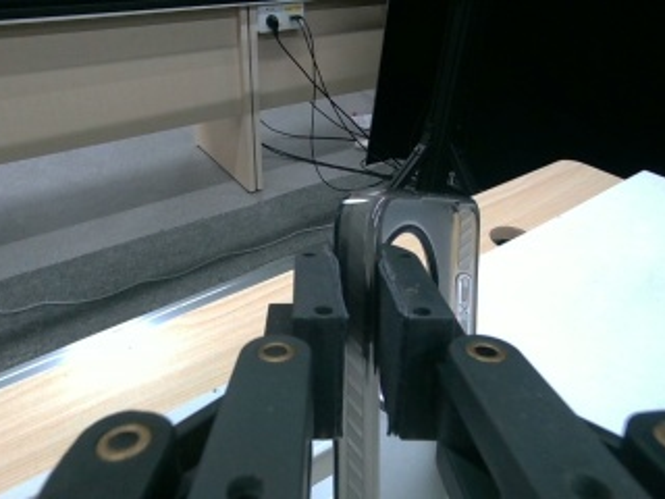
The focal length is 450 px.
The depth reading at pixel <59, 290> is 4.2 ft.
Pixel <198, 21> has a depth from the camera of 4.3 ft.
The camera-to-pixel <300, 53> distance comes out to 5.0 ft.
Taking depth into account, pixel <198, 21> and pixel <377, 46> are 2.3 ft apart.
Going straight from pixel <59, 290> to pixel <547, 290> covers 4.4 ft.
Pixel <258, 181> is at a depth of 5.8 ft.
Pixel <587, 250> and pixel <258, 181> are 4.7 ft apart.
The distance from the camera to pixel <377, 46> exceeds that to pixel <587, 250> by 4.1 ft.
